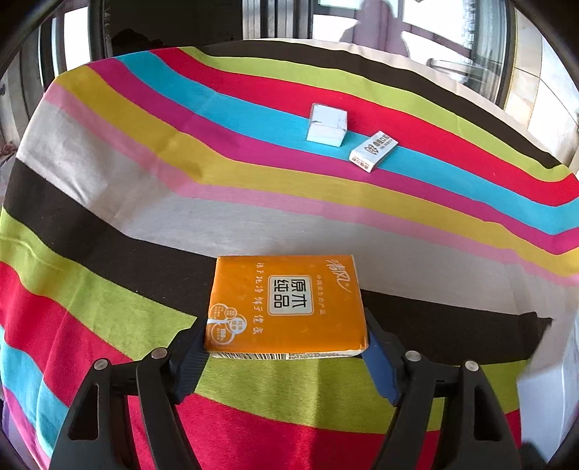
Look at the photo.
From the camera's viewpoint, is point (346, 74) closer in than point (365, 304)? Write 1 for yes and 0 for no. -> 0
Which object, point (108, 200) or point (303, 267), has more distance to the camera? -> point (108, 200)
camera to point (429, 290) distance pls
(Unit: cm) -> 13.1 cm
depth of point (139, 188)
(Unit: cm) -> 16.1 cm
Taking 30 cm as the threshold, is point (156, 299) beyond it from the camera? Write 1 for yes and 0 for no. -> 0
Measure point (346, 74) to point (303, 267), straight line. (Unit: cm) -> 31.3 cm
Please give distance of point (139, 188) from point (108, 200). (Unit: cm) -> 3.1 cm
